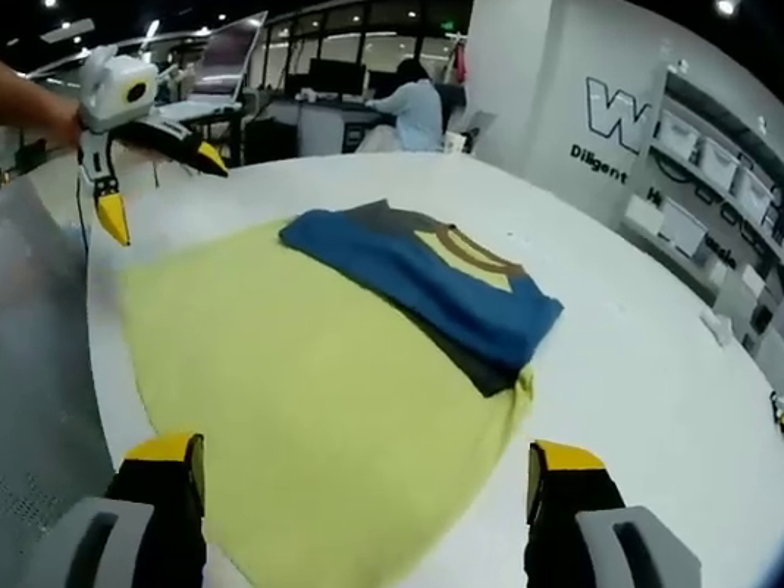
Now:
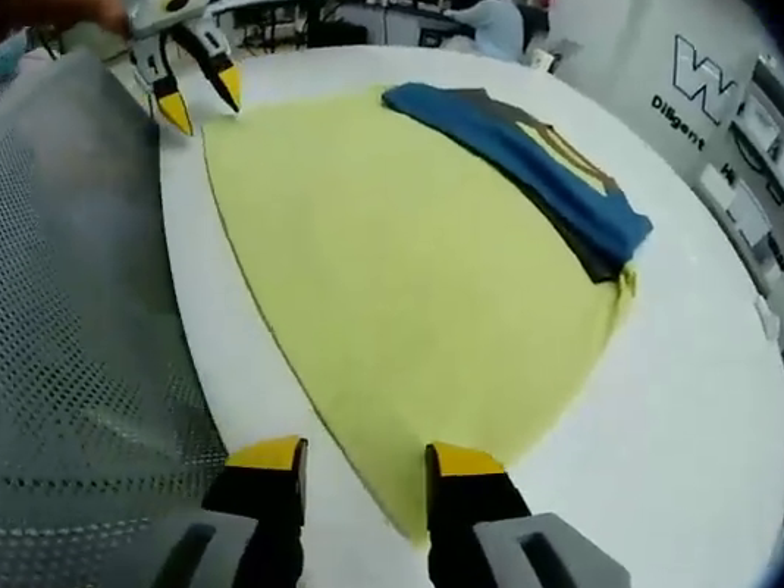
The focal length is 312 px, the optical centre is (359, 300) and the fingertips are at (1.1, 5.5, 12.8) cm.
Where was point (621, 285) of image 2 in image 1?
[517, 393]
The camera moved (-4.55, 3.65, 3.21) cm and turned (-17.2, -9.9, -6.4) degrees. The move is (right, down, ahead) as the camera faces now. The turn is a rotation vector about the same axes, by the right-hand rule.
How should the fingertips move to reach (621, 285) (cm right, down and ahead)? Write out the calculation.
In image 1: (517, 393)
Lens distortion: too large to triangulate
Depth ≈ 17.9 cm
Right of the camera ≈ 20.5 cm
Down from the camera ≈ -1.1 cm
From the fingertips = (right, down, depth) - fingertips = (20.5, -1.1, 17.9) - (1.1, 5.5, 12.8) = (19.4, -6.6, 5.1) cm
Between the fingers? no
